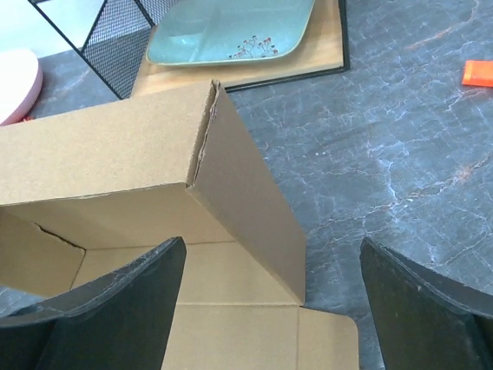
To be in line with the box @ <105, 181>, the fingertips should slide 7.4 centimetres to the left.
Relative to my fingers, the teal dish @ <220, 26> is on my left.
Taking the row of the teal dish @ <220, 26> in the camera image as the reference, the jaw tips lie below it.
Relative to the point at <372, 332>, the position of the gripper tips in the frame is higher.
